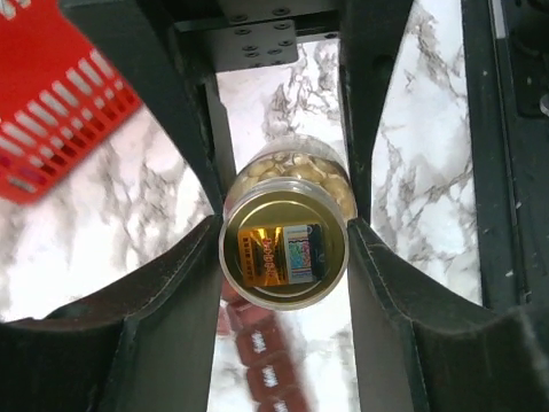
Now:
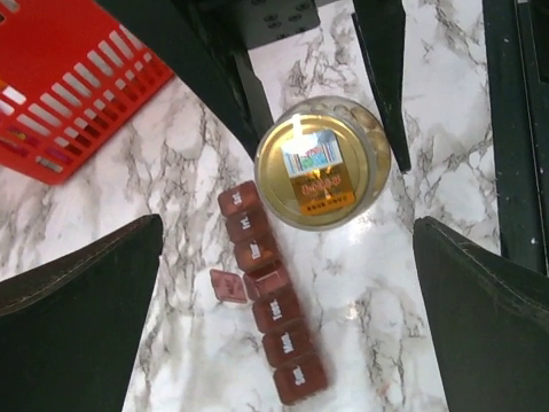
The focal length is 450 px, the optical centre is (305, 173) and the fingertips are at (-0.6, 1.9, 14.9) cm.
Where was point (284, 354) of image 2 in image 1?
[268, 387]
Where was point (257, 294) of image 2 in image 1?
[239, 325]
